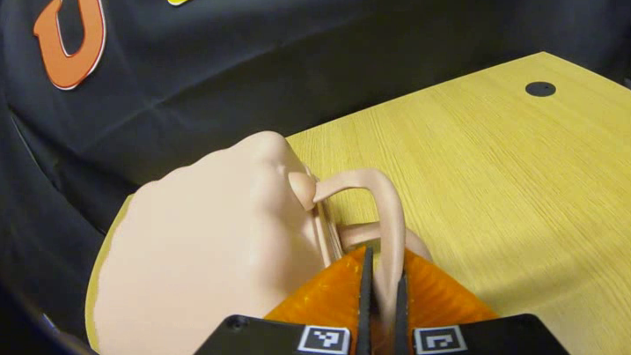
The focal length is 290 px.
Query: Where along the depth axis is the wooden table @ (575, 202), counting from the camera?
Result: about 18.0 cm
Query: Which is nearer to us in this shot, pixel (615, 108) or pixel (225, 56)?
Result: pixel (615, 108)
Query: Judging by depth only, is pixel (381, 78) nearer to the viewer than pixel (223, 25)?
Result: no
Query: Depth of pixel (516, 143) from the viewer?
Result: about 27.0 cm
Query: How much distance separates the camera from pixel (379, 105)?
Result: about 48.0 cm
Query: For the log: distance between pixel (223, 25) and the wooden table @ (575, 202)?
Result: about 55.7 cm
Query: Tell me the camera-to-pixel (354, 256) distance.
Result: about 14.2 cm
